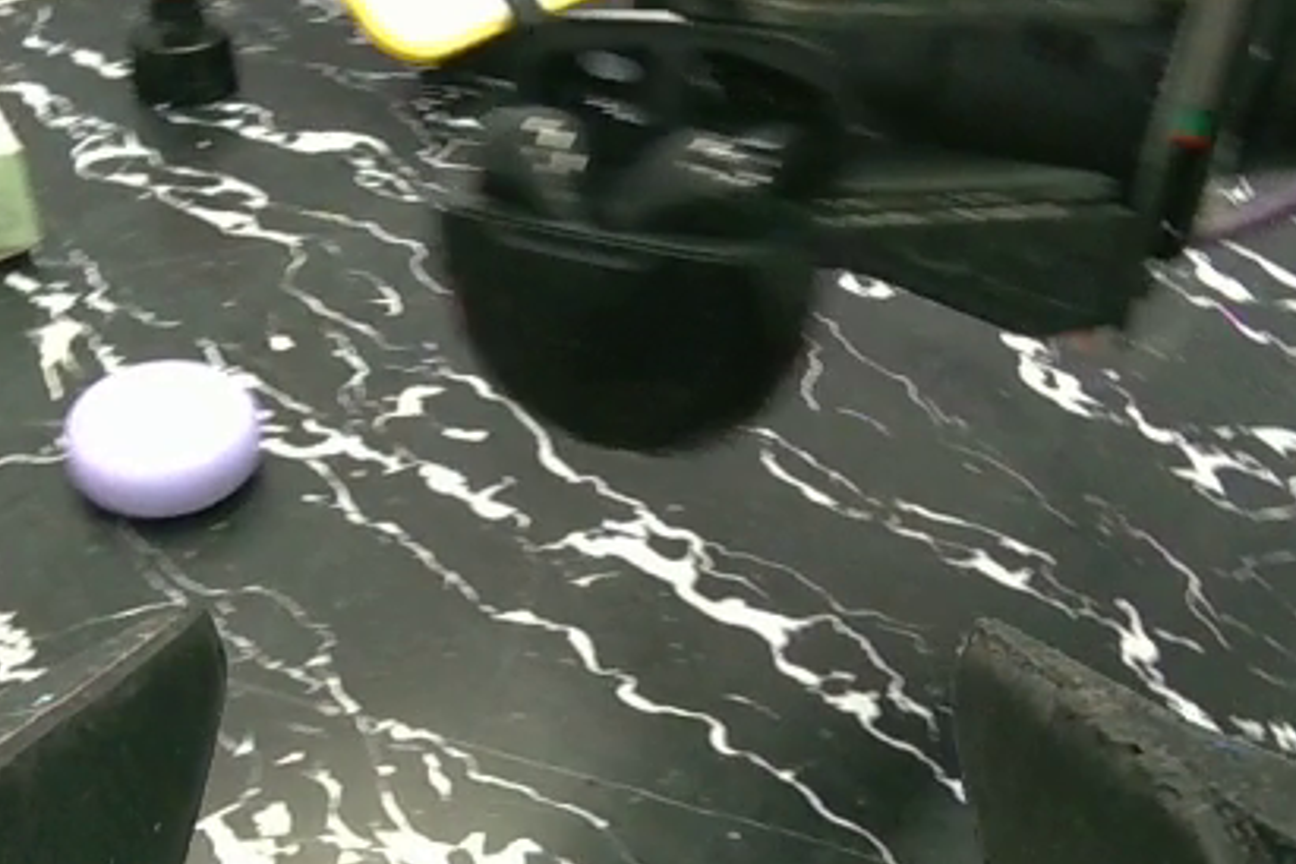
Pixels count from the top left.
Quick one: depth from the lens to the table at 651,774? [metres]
about 0.276 m

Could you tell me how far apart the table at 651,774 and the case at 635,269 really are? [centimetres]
about 16.6 cm

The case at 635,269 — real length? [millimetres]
about 40 mm

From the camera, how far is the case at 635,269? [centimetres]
about 13.5 cm

